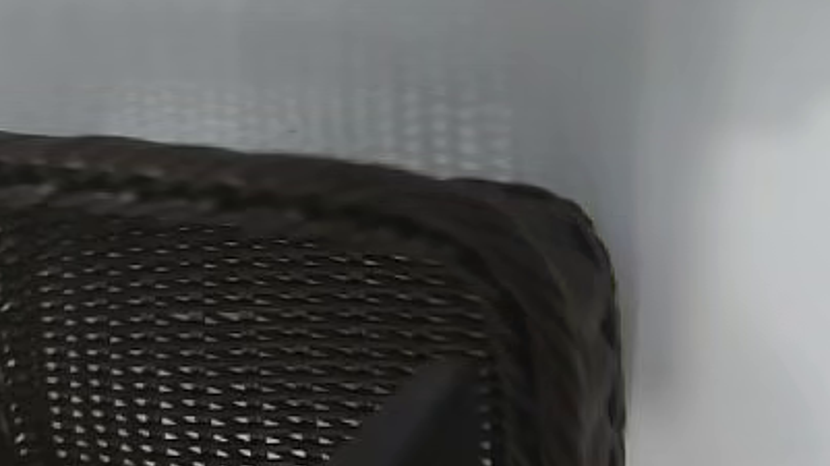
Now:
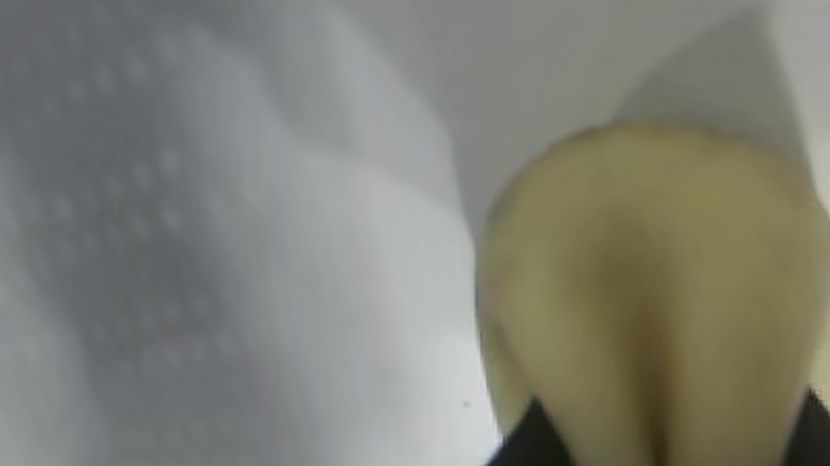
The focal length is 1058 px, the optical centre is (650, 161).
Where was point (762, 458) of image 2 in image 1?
on the gripper
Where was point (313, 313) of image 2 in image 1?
out of view
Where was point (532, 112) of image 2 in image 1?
out of view
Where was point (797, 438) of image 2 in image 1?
on the gripper
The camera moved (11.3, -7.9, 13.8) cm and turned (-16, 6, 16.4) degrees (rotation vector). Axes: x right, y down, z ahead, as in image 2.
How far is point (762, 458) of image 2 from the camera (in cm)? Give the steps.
Same point in image 1: it moves with the camera, so can't triangulate
Estimated depth ≈ 9.6 cm
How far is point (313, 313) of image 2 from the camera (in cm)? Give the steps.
Same point in image 1: out of view, so can't triangulate
Estimated depth ≈ 17.2 cm
